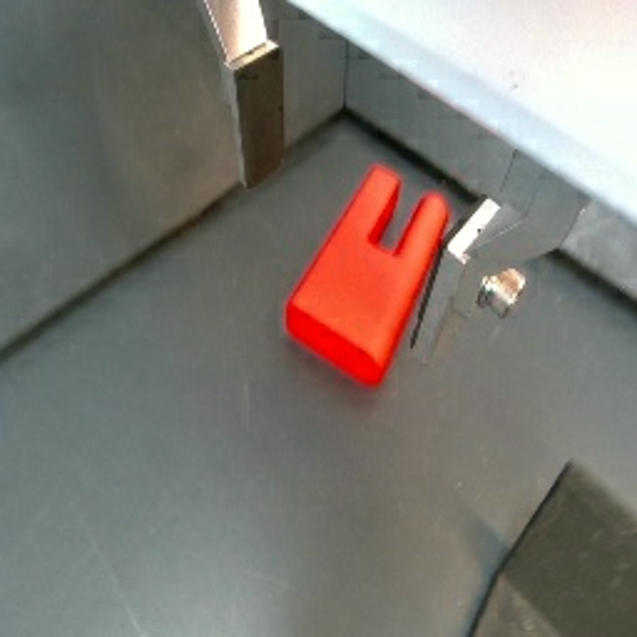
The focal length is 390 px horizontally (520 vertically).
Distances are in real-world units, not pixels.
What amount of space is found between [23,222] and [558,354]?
0.274 meters

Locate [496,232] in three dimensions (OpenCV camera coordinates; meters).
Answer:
(0.047, -0.017, 0.098)

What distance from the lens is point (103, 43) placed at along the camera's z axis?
0.665ft

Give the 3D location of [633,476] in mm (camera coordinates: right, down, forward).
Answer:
(144, 52, 173)

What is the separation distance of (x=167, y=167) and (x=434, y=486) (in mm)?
189

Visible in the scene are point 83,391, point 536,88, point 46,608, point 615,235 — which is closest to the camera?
point 536,88

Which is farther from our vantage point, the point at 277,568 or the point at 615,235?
the point at 615,235

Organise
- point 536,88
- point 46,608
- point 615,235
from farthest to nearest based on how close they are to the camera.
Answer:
point 615,235 → point 46,608 → point 536,88

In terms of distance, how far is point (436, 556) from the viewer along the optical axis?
6.04 inches

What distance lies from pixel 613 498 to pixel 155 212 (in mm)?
228

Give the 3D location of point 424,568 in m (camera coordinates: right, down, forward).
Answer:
(0.044, 0.072, 0.151)

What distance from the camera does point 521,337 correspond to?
20.8 centimetres

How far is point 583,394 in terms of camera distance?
192 millimetres

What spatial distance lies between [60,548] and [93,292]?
9.9 centimetres

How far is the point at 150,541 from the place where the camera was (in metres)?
0.151

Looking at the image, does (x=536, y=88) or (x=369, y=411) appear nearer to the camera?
(x=536, y=88)

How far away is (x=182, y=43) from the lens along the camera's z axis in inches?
8.88

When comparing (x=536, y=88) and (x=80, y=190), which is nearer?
(x=536, y=88)

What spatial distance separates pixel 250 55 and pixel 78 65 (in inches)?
4.42

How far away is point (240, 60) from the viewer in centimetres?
14.3

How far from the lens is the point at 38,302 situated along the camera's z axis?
0.622ft

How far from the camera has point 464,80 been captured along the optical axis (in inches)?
2.78

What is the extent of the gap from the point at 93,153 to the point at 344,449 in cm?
17.0
